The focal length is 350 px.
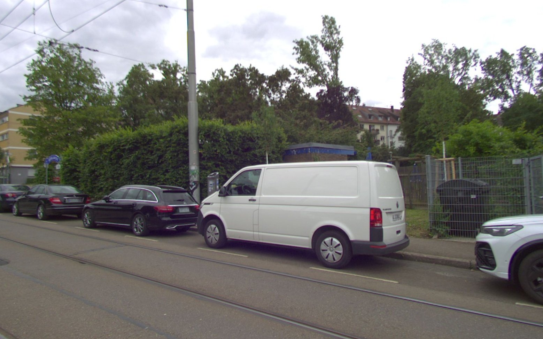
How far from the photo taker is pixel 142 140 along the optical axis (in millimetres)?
15916

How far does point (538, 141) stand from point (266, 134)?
8.80 meters

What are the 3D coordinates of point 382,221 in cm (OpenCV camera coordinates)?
(187, 85, 599)

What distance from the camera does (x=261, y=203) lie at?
284 inches

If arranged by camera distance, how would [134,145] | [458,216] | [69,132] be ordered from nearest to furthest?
1. [458,216]
2. [134,145]
3. [69,132]

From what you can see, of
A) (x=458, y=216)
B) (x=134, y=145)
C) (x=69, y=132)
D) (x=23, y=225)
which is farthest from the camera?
(x=69, y=132)

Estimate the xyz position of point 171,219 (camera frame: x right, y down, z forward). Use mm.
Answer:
(-2764, 1347, 9444)

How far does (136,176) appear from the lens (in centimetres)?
1622

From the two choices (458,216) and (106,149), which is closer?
(458,216)

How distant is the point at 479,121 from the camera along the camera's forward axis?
43.8 feet

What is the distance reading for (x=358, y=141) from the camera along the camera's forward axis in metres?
24.4

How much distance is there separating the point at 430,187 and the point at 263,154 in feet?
27.5

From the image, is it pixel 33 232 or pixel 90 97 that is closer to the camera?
pixel 33 232

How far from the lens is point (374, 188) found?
236 inches

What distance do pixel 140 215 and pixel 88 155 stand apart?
1160cm

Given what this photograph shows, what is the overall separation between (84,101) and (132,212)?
18106mm

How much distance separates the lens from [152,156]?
15512 mm

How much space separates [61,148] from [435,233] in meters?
25.2

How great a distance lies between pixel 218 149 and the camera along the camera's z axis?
1453cm

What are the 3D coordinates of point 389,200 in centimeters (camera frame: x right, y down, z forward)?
(204, 52, 614)

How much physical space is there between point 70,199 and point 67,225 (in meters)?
2.79

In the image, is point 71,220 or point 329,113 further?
point 329,113

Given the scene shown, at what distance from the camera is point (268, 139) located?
1430 cm
